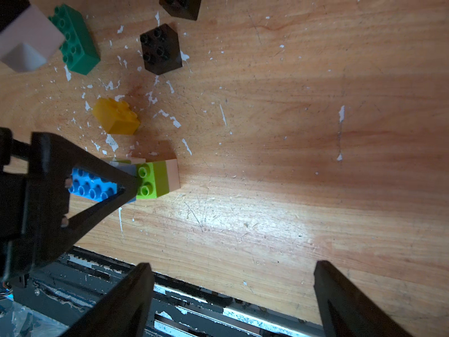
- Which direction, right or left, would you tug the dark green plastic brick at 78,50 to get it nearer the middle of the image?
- Right
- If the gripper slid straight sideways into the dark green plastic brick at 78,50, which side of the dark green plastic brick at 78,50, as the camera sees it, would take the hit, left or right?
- Right
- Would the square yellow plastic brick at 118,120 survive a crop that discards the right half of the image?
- Yes
